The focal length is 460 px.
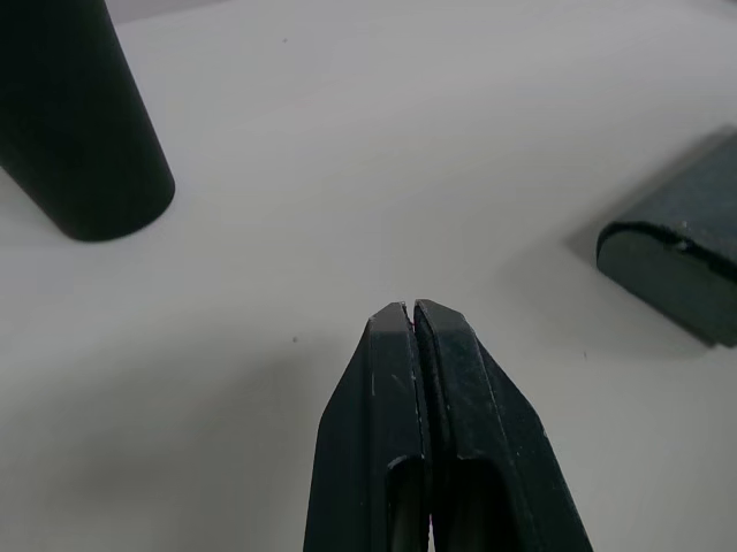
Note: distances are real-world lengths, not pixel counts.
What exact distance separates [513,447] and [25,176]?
0.22 m

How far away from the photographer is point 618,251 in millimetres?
175

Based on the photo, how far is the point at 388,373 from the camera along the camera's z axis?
68 millimetres

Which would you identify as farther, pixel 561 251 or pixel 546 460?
pixel 561 251

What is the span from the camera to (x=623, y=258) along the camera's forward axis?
0.18 meters

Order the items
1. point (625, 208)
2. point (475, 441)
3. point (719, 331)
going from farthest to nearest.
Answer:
point (625, 208) → point (719, 331) → point (475, 441)

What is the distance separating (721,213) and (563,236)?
0.183 ft

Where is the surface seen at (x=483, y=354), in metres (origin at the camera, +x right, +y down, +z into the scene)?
(0.019, 0.013, 0.074)

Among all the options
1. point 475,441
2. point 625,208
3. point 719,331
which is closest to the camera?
point 475,441

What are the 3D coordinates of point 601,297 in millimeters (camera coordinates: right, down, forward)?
(93, 8, 180)

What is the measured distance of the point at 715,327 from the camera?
15.9cm

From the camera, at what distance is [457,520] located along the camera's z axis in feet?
0.20

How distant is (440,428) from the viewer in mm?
62

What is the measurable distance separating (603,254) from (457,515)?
0.15 metres

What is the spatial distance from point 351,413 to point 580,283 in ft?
0.49

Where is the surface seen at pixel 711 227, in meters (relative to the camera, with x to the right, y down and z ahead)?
(0.121, -0.018, 0.159)

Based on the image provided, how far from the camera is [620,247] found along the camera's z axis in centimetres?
17.4

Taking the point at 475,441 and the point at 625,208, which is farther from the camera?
the point at 625,208

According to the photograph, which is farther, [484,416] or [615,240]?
[615,240]

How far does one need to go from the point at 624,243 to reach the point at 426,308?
0.12 m

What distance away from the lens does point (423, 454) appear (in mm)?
58

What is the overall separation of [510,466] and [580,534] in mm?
10

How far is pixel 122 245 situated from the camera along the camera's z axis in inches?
8.46
